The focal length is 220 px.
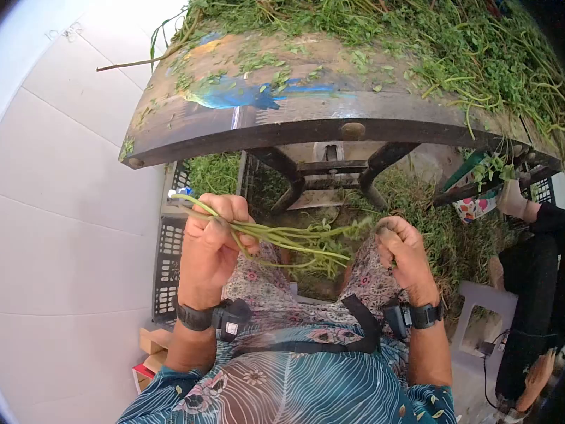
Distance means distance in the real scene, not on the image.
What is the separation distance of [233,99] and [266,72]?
6.3 centimetres

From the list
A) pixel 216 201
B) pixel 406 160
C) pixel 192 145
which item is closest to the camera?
pixel 216 201

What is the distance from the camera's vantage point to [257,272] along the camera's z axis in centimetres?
45.8

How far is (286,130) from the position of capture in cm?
24.1

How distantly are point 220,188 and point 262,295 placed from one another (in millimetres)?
490

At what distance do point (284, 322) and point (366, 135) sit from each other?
13.31 inches

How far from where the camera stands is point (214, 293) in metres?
0.239

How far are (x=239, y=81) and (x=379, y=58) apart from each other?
0.663 ft

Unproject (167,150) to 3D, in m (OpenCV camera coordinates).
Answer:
(-0.166, -0.091, 0.275)

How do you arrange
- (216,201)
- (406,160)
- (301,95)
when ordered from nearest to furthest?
1. (216,201)
2. (301,95)
3. (406,160)

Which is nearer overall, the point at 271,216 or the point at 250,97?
the point at 250,97

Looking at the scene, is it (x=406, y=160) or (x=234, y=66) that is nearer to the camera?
(x=234, y=66)

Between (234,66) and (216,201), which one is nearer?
(216,201)

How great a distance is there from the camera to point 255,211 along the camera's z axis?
887mm

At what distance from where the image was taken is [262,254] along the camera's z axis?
0.497m

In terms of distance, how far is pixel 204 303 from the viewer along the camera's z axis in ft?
0.764

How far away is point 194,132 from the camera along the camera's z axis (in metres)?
0.254

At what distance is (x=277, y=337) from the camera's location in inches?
11.80

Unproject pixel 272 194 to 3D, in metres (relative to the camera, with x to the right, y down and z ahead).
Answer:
(-0.044, -0.079, 1.004)

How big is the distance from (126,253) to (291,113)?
1.088m

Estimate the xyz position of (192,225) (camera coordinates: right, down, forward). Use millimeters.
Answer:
(-95, 14, 215)

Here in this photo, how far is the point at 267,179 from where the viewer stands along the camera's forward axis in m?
1.003

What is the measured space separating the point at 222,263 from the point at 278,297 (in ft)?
0.799
